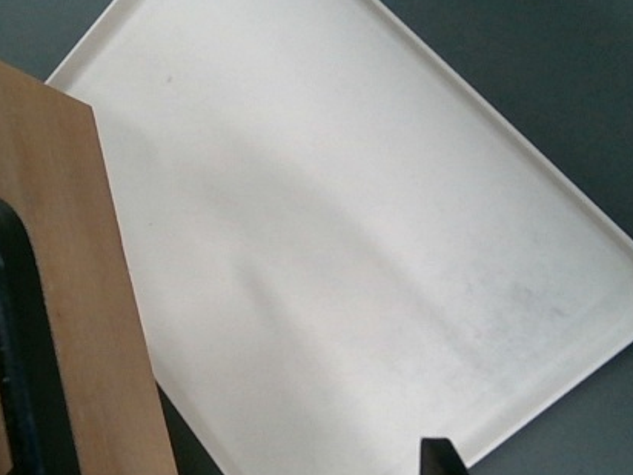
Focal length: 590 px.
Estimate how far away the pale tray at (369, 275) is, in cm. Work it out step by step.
Actual span ≈ 38.5 cm
Edge pixels: (91, 29), (502, 440)
Span in the image = sqrt((502 - 91)^2 + (440 - 29)^2) = 581 px
Depth = focal length * actual span / span in the image = 590 * 38.5 / 581 = 39.1 cm
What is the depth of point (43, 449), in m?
0.111
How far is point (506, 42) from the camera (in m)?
0.338
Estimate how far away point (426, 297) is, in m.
0.347
